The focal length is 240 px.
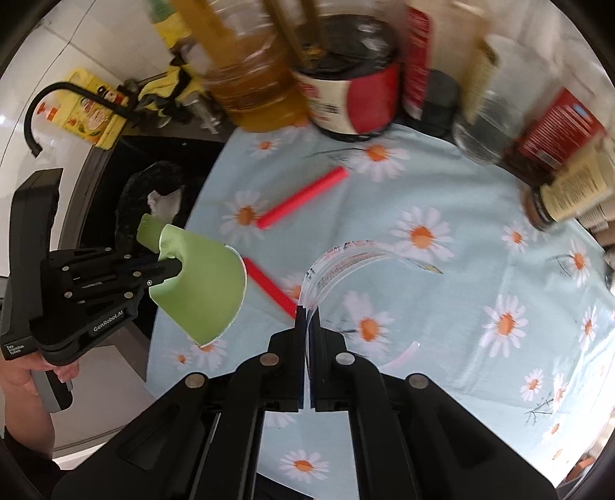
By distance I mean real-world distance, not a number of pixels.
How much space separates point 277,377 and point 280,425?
0.654 ft

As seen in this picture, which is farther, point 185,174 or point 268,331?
point 185,174

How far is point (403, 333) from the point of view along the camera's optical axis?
19.4 centimetres

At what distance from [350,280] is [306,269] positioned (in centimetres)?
4.3

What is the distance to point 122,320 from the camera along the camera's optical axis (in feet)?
0.386

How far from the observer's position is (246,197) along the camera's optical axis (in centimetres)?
25.3

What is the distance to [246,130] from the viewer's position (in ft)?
0.867

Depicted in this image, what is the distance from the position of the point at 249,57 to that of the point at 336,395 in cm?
24.0

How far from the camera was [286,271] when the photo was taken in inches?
9.06

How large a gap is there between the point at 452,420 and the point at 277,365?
0.198ft

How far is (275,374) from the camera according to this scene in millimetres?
73

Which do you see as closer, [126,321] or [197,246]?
[126,321]

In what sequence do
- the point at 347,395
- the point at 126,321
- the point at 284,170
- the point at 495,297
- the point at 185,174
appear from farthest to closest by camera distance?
the point at 185,174 → the point at 284,170 → the point at 495,297 → the point at 126,321 → the point at 347,395

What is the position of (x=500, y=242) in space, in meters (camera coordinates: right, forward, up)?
(0.196, 0.176, 0.013)

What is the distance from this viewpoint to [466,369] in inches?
6.69

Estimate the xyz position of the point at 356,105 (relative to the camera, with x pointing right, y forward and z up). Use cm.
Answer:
(4.5, 17.1, 13.0)

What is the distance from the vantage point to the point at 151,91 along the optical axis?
30.0 cm

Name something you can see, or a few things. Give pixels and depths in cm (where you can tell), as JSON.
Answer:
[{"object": "tabletop", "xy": [461, 184], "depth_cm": 19.4}, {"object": "clear plastic cup", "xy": [346, 269]}]
